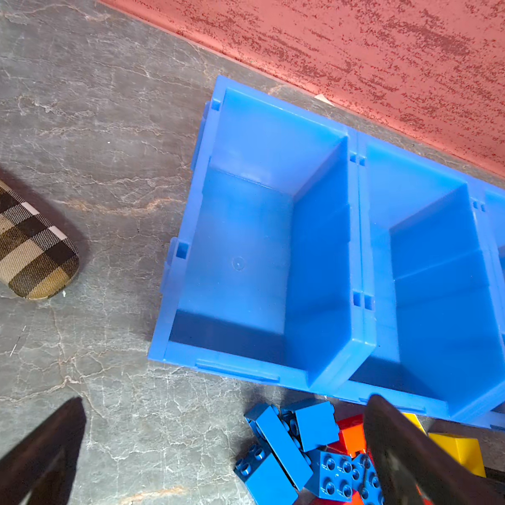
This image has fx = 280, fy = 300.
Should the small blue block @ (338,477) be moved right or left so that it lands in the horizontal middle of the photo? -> left
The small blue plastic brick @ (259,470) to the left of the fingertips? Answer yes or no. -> no
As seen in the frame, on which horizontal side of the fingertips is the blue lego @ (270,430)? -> right
